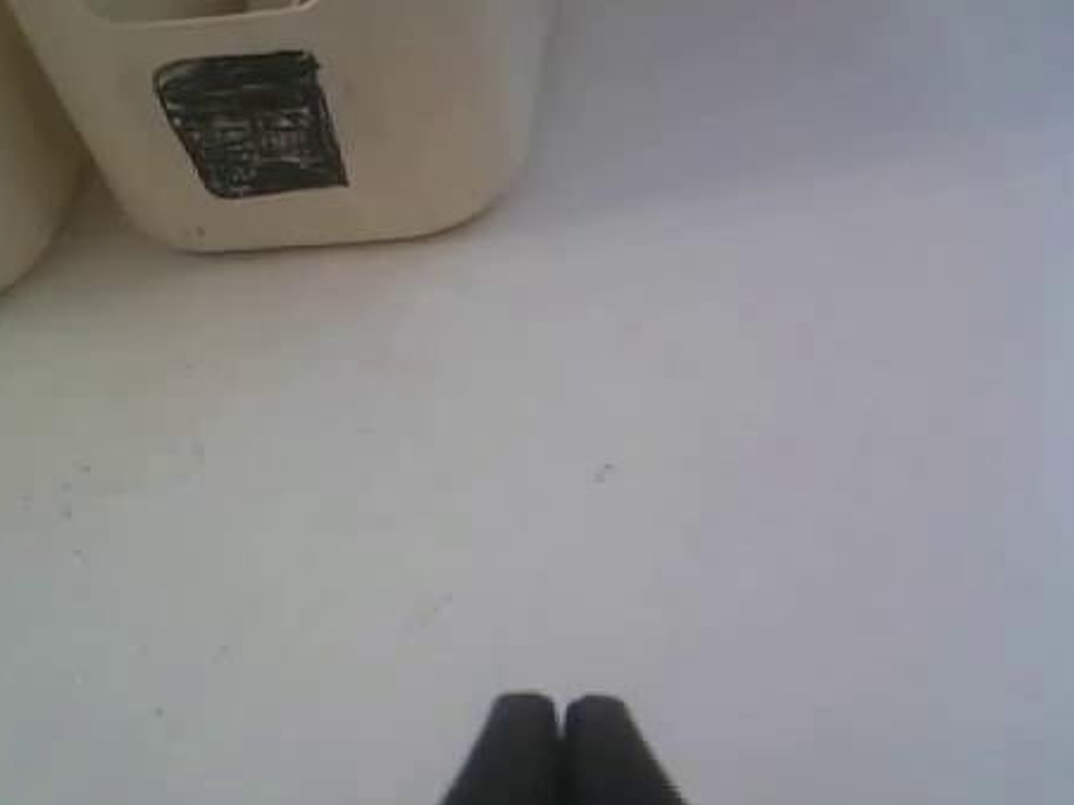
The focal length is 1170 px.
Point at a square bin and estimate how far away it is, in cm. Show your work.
Location: (260, 122)
Edge pixels: (60, 95), (534, 95)
Size in the image = 534 - 60 = 474 px
True size ≈ 16.5 cm
Distance from the camera = focal length · true size / size in the image = 1170 · 16.5 / 474 = 40.7 cm
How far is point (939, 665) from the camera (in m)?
0.277
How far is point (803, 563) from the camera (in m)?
0.303
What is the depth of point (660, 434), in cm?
34.3
